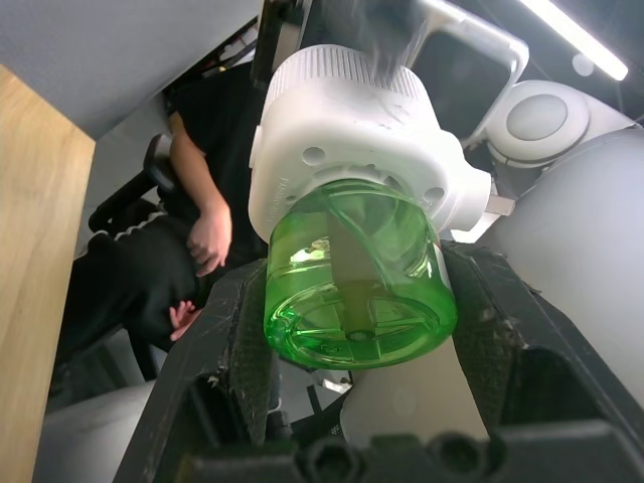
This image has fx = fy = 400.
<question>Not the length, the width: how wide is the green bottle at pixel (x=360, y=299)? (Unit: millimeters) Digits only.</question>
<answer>38</answer>
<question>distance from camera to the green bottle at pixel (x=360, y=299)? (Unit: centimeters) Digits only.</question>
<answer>7.8</answer>
